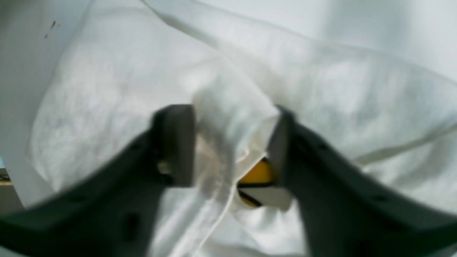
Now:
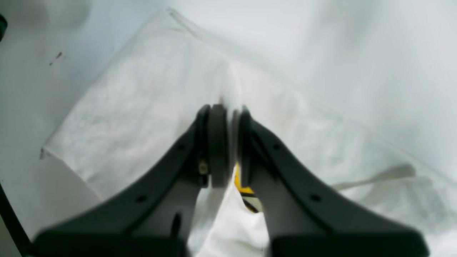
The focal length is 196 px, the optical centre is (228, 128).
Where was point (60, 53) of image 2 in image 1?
[54, 21]
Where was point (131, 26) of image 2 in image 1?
out of view
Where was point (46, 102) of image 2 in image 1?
[45, 79]
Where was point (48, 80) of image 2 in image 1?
[44, 54]
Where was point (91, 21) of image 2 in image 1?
out of view
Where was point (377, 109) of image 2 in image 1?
out of view
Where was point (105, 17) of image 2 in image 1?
out of view
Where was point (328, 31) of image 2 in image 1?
out of view
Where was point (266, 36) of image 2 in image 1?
out of view
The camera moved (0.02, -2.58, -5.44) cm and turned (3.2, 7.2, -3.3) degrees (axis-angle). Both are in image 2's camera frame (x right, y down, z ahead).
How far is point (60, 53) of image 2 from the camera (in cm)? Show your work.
Match in image 1: (54, 21)
Lens distortion: small
Without the rotation = (54, 21) rotated by (-3.2, -7.2, 3.3) degrees = (18, 11)
Disparity in x = 18 - 60 = -42 px
Pixels from centre = 18 - 228 = -210 px
Depth = (focal length * move right - pixels from centre * move ahead) / disparity = (196 * 0.02 - (-210) * (-5.44)) / (-42) = (3.92 - 1142.4) / (-42) = -1138.48 / (-42) = 27.1 cm
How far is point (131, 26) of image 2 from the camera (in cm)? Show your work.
Match in image 1: out of view, so can't triangulate
Depth by eye: about 24.7 cm
